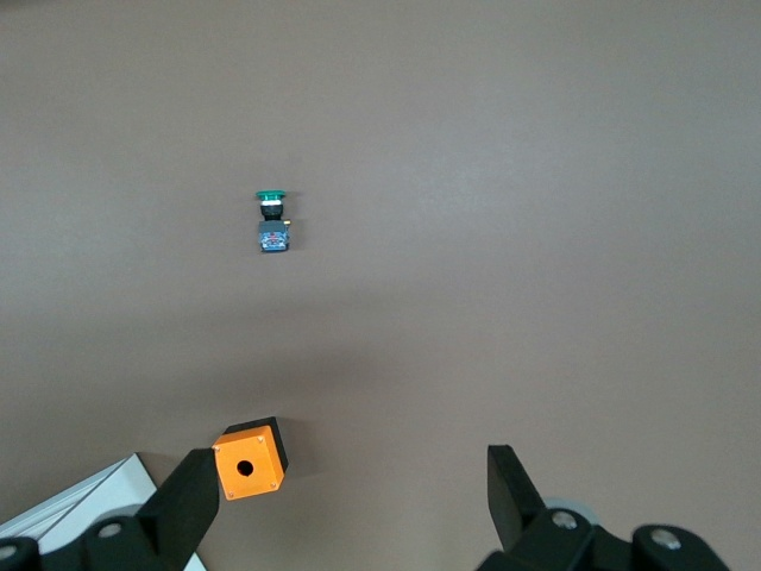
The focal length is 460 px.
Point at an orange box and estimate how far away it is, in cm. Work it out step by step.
Location: (250, 452)
Opposite edges: (242, 423), (258, 494)
Apparent size = sqrt((258 - 242)**2 + (494 - 423)**2) = 73 px
True size ~ 9.7 cm
Distance from the camera = focal length * true size / apparent size = 460 * 9.7 / 73 = 61.1 cm
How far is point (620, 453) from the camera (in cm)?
65.8
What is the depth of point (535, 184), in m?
0.61
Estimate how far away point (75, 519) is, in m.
0.51
